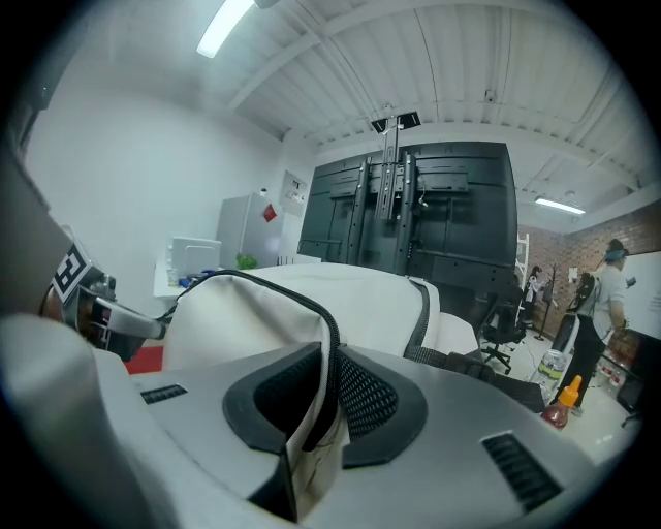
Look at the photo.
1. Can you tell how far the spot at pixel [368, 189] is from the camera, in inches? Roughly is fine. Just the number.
27
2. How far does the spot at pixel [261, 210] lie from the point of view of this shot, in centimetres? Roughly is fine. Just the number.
147
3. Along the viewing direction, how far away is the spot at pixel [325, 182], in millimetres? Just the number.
1011
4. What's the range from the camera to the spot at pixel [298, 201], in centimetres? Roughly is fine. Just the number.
236
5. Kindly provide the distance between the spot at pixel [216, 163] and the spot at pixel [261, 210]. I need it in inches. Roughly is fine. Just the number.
36
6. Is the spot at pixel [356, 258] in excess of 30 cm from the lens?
yep
